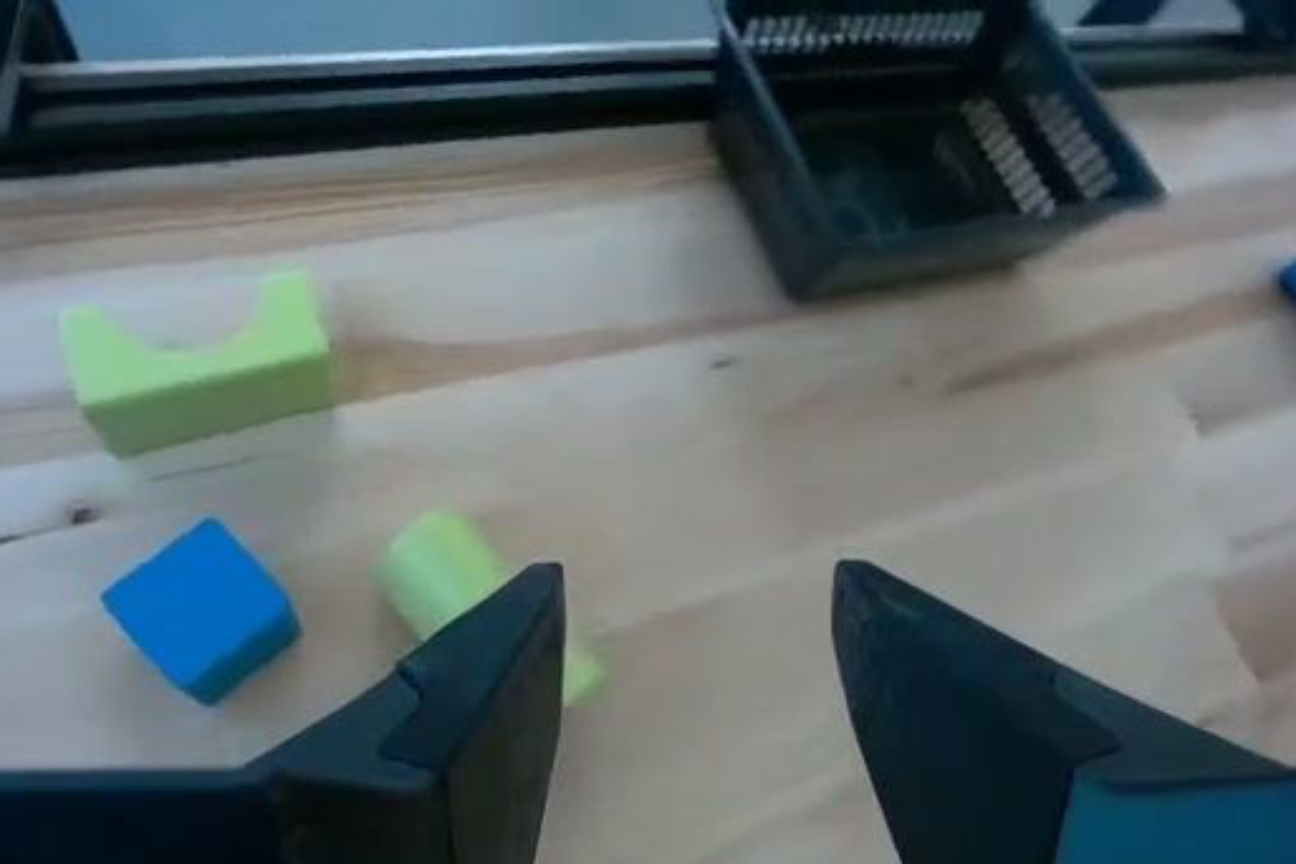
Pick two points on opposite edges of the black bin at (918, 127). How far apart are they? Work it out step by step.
Real size ≈ 16.3 cm
Edges: (718, 150), (1138, 150)
Size in pixels = 1138 − 718 = 420 px
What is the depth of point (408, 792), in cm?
5.2
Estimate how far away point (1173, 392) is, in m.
0.346
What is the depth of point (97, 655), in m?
0.202
